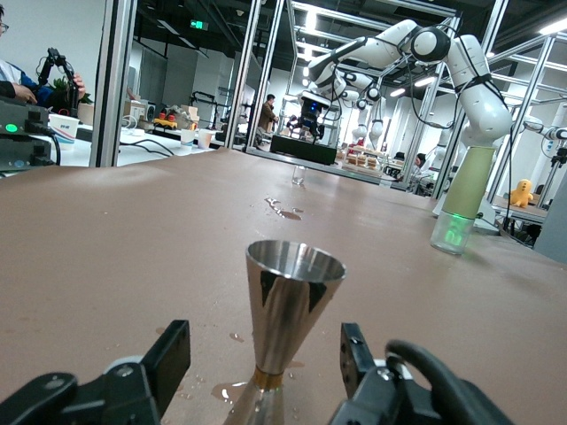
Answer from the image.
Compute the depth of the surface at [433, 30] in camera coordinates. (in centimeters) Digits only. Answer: 107.6
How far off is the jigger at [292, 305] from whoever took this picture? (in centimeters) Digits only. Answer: 14.3
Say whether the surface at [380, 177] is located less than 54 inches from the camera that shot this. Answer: Nope.
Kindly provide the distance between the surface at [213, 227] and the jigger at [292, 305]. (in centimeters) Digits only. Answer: 42.4
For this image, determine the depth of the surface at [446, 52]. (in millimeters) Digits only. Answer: 1084
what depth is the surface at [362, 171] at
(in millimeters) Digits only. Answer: 2622
